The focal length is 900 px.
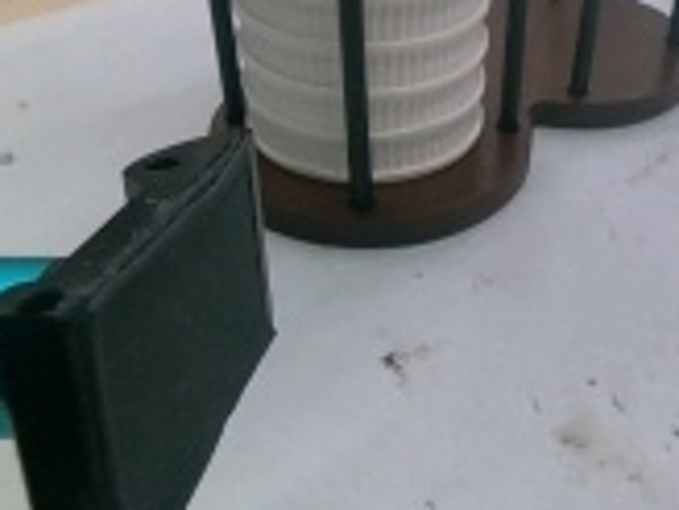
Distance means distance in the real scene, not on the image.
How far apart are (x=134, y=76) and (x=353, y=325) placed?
6.39 inches

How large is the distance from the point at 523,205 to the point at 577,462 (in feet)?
0.332

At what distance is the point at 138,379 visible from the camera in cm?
7.9

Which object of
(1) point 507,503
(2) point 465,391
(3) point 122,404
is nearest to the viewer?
(3) point 122,404

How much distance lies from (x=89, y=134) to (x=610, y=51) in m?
0.196

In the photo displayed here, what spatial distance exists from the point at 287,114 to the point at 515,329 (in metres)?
0.094

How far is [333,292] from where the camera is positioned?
10.27 inches

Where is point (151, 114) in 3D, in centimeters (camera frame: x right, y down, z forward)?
(-6.5, -5.1, 33.9)

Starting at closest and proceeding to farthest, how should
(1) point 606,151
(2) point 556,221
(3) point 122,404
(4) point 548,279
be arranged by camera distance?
(3) point 122,404 → (4) point 548,279 → (2) point 556,221 → (1) point 606,151

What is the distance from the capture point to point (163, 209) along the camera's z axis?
0.284ft

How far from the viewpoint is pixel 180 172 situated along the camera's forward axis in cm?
9.4

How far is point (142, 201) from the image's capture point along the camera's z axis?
9.0 centimetres

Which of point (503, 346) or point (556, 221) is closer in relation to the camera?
point (503, 346)

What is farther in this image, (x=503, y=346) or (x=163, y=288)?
(x=503, y=346)

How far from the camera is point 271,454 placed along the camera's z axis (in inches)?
8.68

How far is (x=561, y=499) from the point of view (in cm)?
20.4

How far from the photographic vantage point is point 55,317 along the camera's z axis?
0.235 ft

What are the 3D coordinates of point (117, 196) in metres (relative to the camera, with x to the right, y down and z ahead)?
(-0.067, -0.019, 0.300)

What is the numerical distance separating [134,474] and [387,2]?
0.185 meters

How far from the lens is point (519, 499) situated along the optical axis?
0.671 feet

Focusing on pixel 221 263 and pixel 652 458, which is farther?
pixel 652 458

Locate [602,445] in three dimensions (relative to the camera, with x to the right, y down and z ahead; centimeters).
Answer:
(6.3, 4.6, 21.4)

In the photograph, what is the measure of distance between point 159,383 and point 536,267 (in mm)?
196
